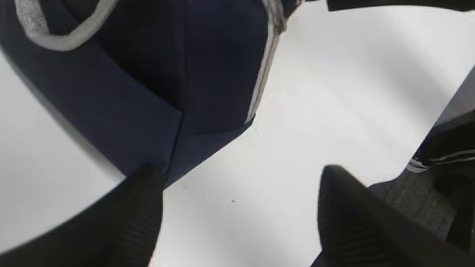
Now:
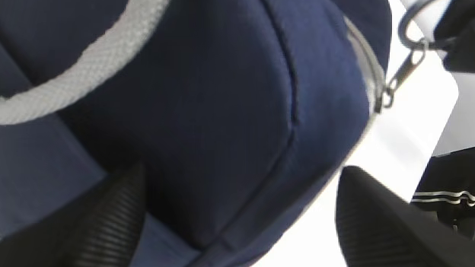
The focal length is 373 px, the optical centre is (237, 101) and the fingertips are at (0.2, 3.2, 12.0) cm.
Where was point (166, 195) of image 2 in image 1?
[163, 81]
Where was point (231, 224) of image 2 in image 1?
[188, 87]
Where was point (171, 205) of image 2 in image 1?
[167, 87]
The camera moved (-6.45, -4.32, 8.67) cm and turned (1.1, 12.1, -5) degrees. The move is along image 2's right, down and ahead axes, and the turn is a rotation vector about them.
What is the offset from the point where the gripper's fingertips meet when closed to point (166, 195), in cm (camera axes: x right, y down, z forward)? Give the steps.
Match in image 1: (163, 81)
Lens distortion: small
Without the rotation = (163, 81) rotated by (-1.1, -12.1, 5) degrees = (78, 77)
Shift in y = 77 - 195 = -118 px
Pixels from centre = 77 - 101 = -24 px
Depth = (focal length * move down - pixels from centre * move ahead) / shift = (373 * (-4.32) - (-24) * 8.67) / (-118) = (-1611.36 - (-208.08)) / (-118) = -1403.28 / (-118) = 11.9 cm
Right of the camera = (x - centre x) * depth / focal length = (166 - 237) * 11.9 / 373 = -2.3 cm
Down from the camera = (y - centre y) * depth / focal length = (195 - 101) * 11.9 / 373 = 3.0 cm
From the fingertips = (right, down, depth) - fingertips = (-2.3, 3.0, 11.9) - (0.2, 3.2, 12.0) = (-2.5, -0.2, -0.1) cm
Would the fingertips close on that exact spot? maybe
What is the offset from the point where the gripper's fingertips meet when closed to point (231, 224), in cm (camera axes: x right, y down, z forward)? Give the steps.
Match in image 1: (188, 87)
Lens distortion: small
Without the rotation = (188, 87) rotated by (-1.1, -12.1, 5) degrees = (106, 86)
Shift in y = 86 - 224 = -138 px
Pixels from centre = 86 - 101 = -15 px
Depth = (focal length * move down - pixels from centre * move ahead) / shift = (373 * (-4.32) - (-15) * 8.67) / (-138) = (-1611.36 - (-130.05)) / (-138) = -1481.31 / (-138) = 10.7 cm
Right of the camera = (x - centre x) * depth / focal length = (231 - 237) * 10.7 / 373 = -0.2 cm
Down from the camera = (y - centre y) * depth / focal length = (224 - 101) * 10.7 / 373 = 3.5 cm
From the fingertips = (right, down, depth) - fingertips = (-0.2, 3.5, 10.7) - (0.2, 3.2, 12.0) = (-0.4, 0.3, -1.3) cm
Would the fingertips close on that exact spot? yes
